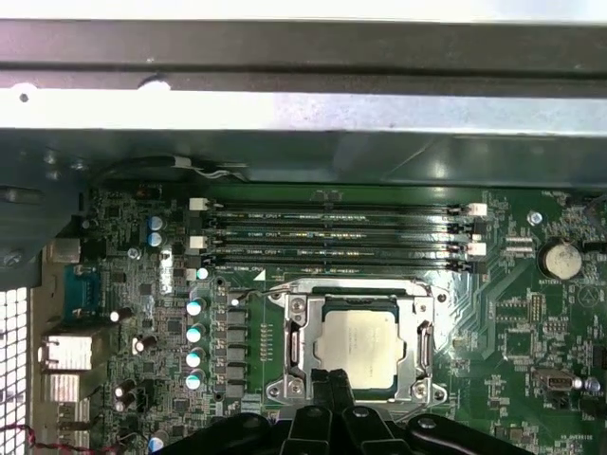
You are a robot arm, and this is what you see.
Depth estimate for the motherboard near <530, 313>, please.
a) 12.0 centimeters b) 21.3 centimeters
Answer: b
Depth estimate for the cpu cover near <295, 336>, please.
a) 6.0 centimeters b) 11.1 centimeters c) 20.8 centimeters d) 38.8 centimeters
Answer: c
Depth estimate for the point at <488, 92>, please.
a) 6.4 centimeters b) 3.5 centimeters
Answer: a
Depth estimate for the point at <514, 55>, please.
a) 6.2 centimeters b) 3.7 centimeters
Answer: a
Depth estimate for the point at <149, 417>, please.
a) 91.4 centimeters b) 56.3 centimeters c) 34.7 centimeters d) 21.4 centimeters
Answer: d
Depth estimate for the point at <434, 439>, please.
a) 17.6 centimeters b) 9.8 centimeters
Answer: b
